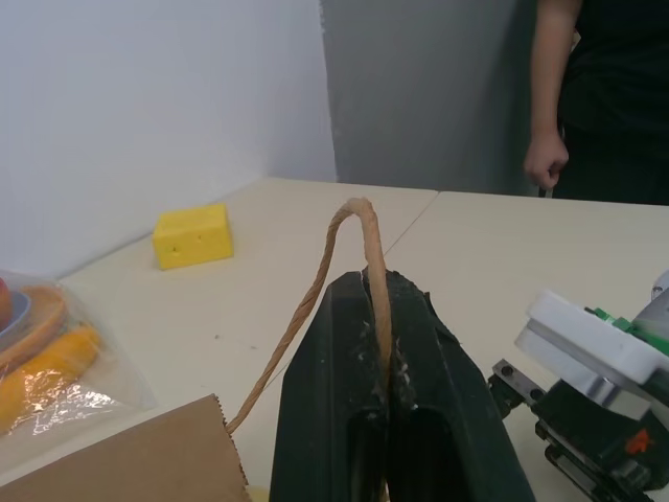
point (510,393) behind point (581,374) (depth): 45 mm
farther from lens, point (653,384) or point (307,351): point (653,384)
which farther point (67,435) vs point (395,374): point (67,435)
